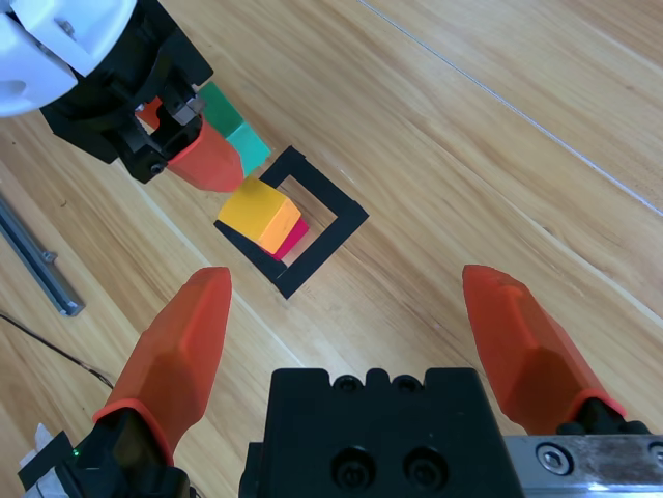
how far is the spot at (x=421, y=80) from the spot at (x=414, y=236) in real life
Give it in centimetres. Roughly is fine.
Approximately 15 centimetres.
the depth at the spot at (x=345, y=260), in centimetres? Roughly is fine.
35 centimetres, roughly.
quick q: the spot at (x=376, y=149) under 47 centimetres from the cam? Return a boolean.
True
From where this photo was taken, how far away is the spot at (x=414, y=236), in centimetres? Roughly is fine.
Around 34 centimetres.
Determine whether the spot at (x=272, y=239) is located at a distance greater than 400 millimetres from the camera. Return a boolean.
False
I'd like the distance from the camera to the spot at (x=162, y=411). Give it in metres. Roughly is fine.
Somewhere near 0.09 metres.
